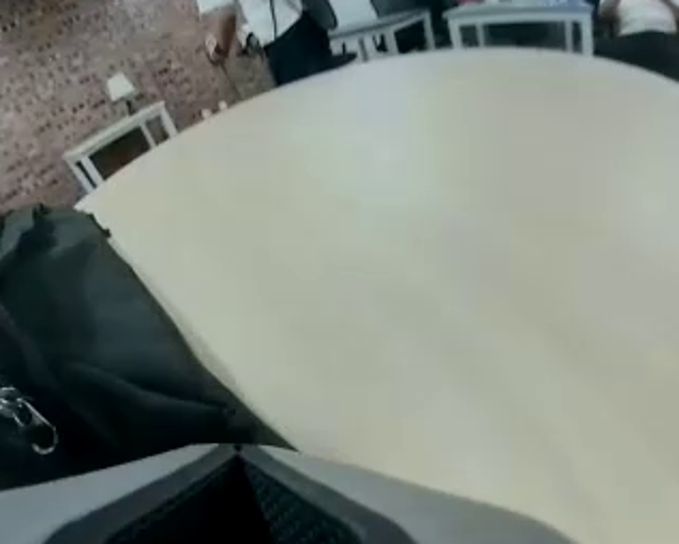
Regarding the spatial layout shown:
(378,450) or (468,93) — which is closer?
(378,450)

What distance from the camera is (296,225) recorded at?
0.258 meters

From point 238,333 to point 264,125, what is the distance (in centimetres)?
44.4

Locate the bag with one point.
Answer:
(67, 343)

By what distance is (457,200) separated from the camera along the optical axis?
9.47 inches

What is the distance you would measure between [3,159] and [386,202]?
292.1 centimetres

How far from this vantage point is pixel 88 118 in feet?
6.665

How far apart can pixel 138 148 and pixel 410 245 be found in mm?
3086

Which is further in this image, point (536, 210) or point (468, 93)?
point (468, 93)

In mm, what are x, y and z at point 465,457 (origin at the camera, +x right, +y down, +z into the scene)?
(51, 69, 116)

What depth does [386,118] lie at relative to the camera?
399mm

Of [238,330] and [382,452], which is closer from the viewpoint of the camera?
[382,452]

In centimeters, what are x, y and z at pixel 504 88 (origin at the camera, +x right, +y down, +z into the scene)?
(22.9, -23.8, 40.3)

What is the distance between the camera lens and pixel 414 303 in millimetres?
177

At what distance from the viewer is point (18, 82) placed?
146.8 centimetres

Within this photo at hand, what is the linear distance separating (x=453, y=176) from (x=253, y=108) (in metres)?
0.543

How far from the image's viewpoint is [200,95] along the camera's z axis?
2884mm

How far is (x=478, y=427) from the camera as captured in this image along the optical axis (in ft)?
0.403
